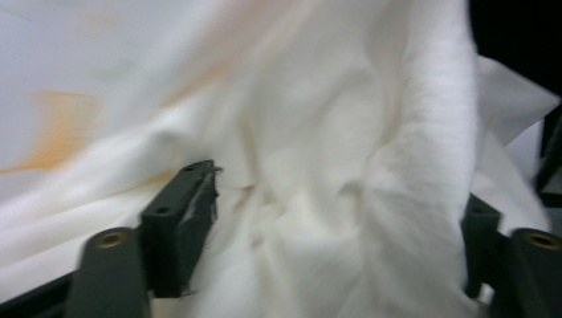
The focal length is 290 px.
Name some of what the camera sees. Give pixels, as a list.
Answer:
- garment (371,199)

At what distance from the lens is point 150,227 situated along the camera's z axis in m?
0.073
